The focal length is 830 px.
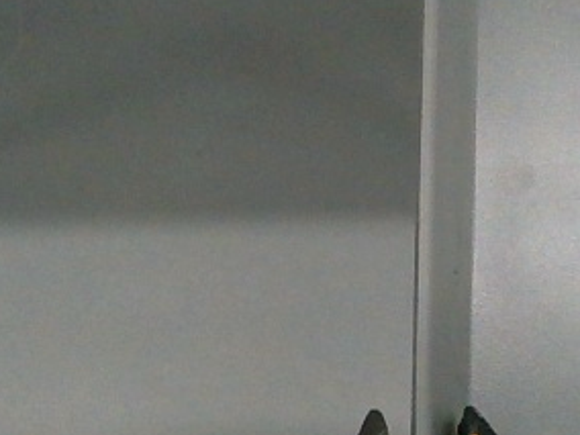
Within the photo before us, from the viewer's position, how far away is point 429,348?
0.088 m

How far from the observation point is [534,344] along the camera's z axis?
107 mm

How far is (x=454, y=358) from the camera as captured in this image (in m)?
0.099

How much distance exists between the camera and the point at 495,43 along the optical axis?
0.121 metres

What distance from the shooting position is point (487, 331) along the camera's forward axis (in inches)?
4.27

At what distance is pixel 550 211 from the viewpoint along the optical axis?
11.2 centimetres

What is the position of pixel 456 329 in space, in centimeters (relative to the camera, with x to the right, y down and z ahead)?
(2.0, 1.4, 10.1)

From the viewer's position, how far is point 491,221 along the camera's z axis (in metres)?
0.113

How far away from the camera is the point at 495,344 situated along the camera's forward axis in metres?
0.108

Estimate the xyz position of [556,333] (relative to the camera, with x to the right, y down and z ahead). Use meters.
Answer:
(0.035, 0.015, 0.107)

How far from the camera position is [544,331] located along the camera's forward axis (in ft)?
0.351
